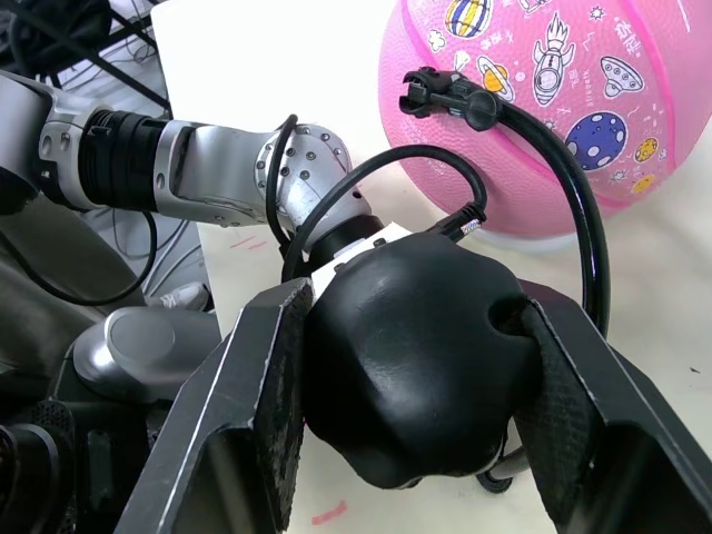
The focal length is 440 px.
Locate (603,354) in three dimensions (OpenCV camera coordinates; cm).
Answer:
(3.7, 1.4, 6.5)

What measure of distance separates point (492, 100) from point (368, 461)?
0.135 metres

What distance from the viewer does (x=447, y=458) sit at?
0.067 metres

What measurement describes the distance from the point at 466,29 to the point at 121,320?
0.390 metres

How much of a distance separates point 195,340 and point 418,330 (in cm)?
40.1

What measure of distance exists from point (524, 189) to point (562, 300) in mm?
141

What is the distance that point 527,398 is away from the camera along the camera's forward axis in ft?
0.243

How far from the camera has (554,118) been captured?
183 millimetres

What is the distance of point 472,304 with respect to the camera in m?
0.076

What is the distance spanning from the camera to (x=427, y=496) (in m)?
0.241

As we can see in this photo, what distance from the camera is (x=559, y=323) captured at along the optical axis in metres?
0.071

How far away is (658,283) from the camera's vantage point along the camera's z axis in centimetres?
26.5

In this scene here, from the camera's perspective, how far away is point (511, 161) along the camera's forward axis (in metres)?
0.194

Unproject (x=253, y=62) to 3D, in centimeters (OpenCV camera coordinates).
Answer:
(-12.1, -23.3, 50.8)

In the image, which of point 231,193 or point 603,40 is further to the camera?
point 231,193

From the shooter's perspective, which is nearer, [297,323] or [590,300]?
[297,323]

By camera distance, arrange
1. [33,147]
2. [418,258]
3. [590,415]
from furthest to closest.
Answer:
[33,147], [418,258], [590,415]

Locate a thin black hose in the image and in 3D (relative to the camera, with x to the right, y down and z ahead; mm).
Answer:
(575, 183), at (70, -25, 139)
